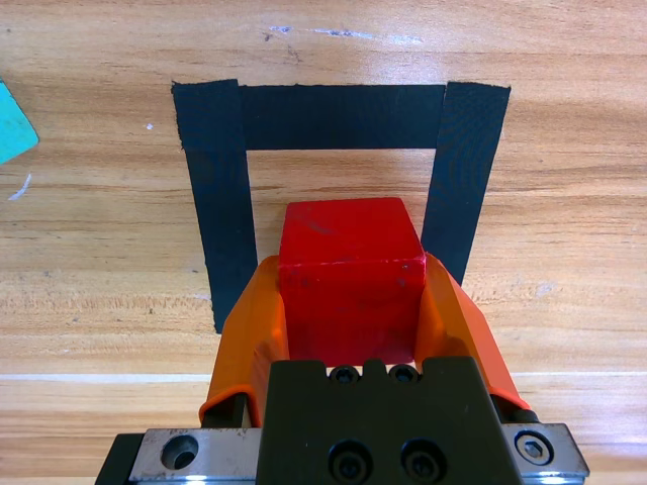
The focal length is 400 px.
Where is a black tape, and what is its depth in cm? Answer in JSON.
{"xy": [475, 106], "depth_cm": 12.3}
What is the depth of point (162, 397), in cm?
19.8
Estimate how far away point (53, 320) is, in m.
0.169
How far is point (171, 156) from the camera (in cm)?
13.1
